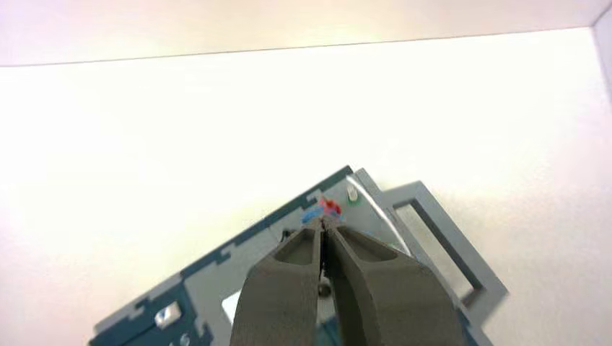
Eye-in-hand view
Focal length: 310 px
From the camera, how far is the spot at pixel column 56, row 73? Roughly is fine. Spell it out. twenty-two inches
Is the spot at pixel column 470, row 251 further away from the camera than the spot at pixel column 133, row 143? nope
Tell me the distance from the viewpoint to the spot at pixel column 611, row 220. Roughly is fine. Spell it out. thirteen inches
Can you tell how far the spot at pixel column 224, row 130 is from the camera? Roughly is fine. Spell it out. eighteen inches
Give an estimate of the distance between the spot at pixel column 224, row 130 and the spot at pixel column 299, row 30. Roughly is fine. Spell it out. seven inches
